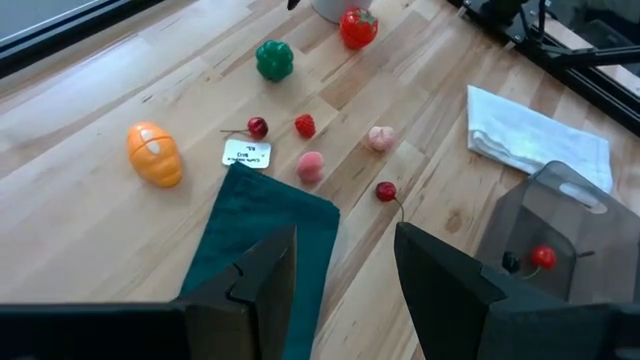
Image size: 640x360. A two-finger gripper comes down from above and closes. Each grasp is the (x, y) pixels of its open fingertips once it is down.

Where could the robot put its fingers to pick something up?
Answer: [[246, 61], [299, 74]]

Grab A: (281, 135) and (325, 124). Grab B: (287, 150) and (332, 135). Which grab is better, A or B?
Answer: A

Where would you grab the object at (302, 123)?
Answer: [[285, 122], [322, 137]]

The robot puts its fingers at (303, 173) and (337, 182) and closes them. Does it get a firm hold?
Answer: No

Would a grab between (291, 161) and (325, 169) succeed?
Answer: Yes

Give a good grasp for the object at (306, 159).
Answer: [[288, 161], [328, 180]]

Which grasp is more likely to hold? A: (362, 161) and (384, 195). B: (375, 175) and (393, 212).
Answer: B

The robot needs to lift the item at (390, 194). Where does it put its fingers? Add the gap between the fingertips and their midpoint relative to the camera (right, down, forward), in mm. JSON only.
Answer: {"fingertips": [[384, 179], [386, 210]], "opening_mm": 40, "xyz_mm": [75, 13, 383]}

